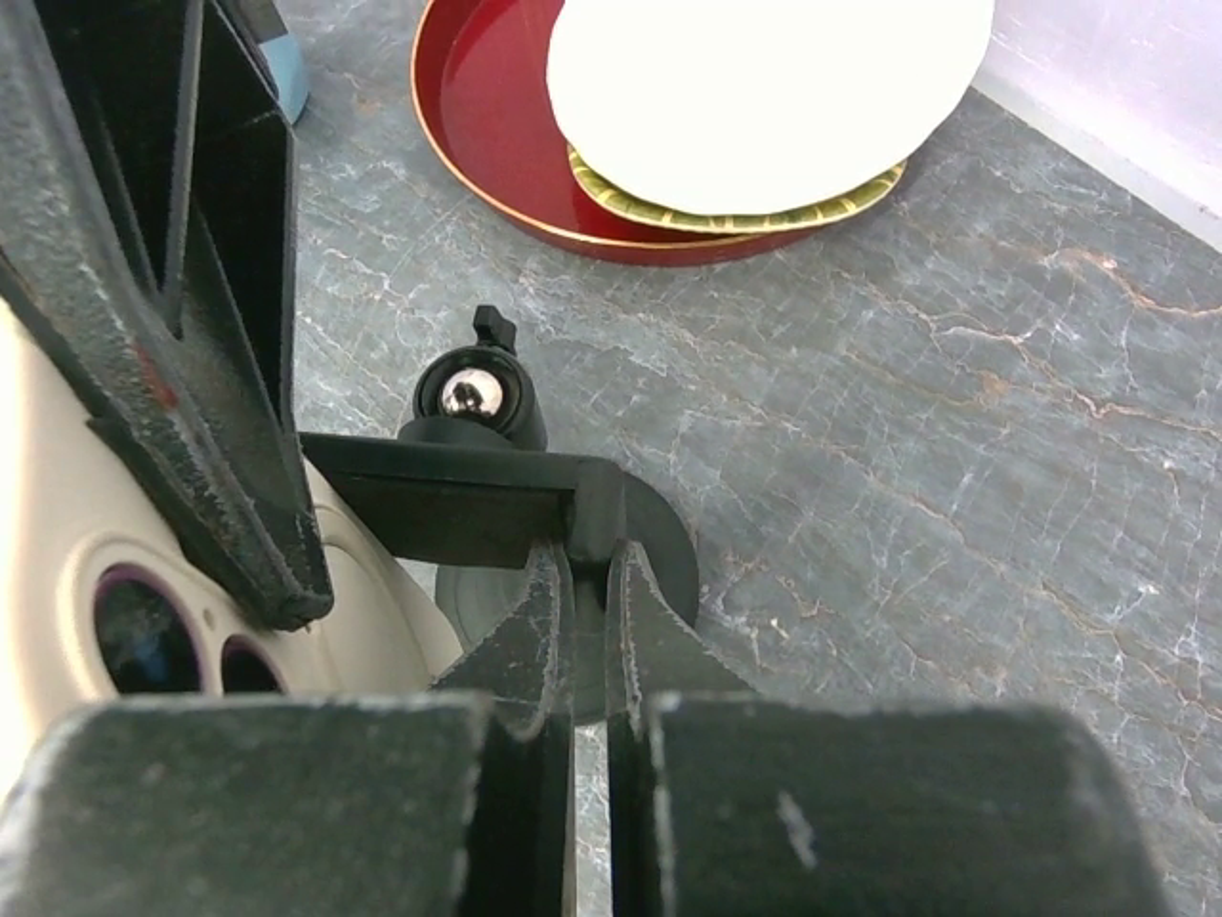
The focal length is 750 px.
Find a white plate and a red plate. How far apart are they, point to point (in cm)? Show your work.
White plate: pixel (711, 106), depth ≈ 37.7 cm
Red plate: pixel (482, 48), depth ≈ 45.7 cm
Difference across the image ≈ 14.9 cm
Depth difference = 45.7 − 37.7 = 8.0 cm
Total distance = √(difference across the image² + depth difference²) = √(14.9² + 8.0²) = 16.9 cm
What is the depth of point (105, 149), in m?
0.079
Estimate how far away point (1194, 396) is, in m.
0.331
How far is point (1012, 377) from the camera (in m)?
0.343
